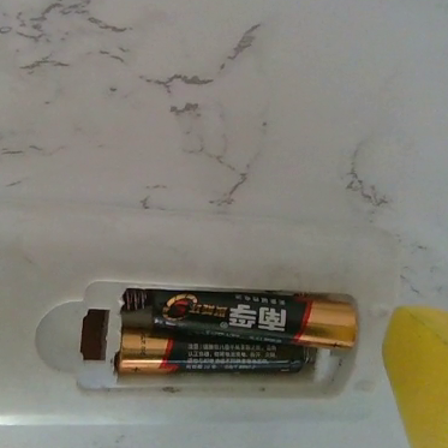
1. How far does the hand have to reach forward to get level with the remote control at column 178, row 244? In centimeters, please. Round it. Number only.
1
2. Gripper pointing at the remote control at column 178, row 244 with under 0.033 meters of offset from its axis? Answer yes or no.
yes
